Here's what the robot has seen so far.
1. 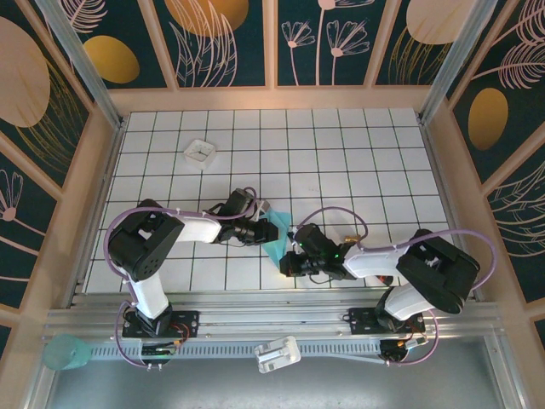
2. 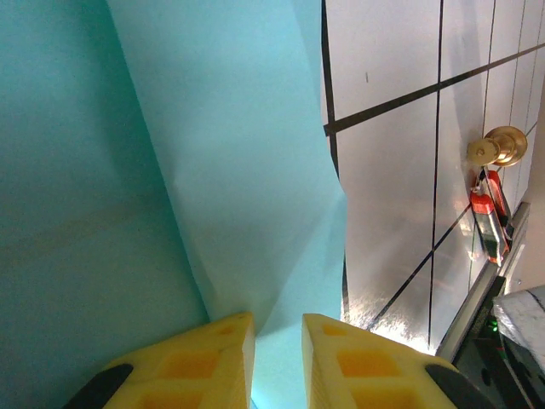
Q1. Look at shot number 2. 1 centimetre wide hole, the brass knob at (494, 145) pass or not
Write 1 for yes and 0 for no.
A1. 0

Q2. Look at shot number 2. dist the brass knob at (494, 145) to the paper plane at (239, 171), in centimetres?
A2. 21.0 centimetres

